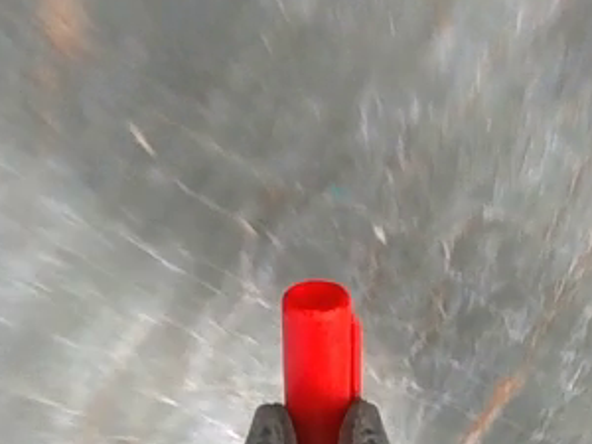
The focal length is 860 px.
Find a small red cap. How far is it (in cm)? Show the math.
Pixel: (316, 344)
Edge pixels: (285, 397), (358, 397)
Size in the image = 358 - 285 = 73 px
True size ≈ 1.2 cm
Distance = focal length × true size / size in the image = 860 × 1.2 / 73 = 14.1 cm
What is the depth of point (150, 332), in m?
0.252
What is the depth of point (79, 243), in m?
0.241
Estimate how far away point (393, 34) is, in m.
0.230
